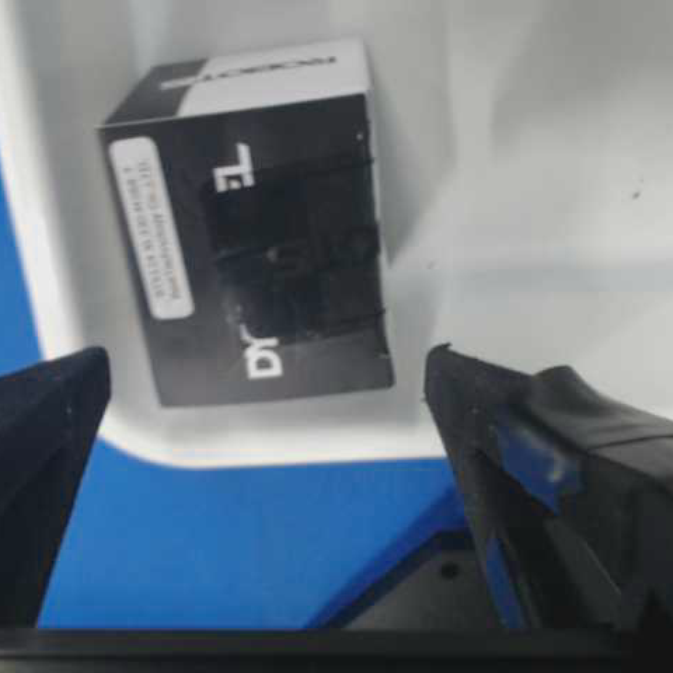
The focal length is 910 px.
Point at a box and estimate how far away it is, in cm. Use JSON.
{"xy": [262, 232], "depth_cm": 16.1}
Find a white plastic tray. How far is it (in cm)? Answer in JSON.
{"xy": [543, 168], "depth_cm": 21.1}
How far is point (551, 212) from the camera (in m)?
0.22
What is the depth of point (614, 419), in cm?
10.8
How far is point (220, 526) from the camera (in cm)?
26.4
